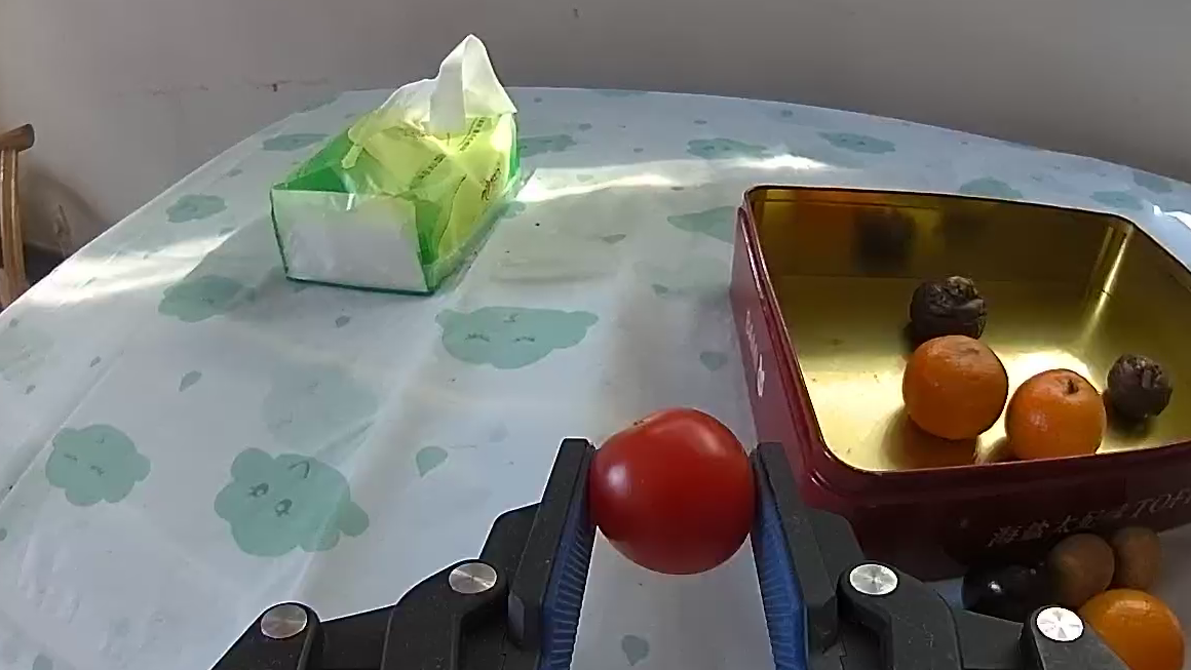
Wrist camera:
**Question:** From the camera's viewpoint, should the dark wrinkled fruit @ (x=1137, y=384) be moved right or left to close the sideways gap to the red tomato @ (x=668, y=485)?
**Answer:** Left.

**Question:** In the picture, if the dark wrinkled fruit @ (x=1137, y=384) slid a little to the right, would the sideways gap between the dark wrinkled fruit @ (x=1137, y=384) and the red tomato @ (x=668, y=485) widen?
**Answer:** Yes.

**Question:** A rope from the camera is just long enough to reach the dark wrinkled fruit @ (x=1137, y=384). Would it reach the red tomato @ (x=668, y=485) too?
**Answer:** Yes.

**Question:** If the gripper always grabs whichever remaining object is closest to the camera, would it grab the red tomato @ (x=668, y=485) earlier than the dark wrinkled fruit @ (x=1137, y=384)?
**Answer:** Yes.

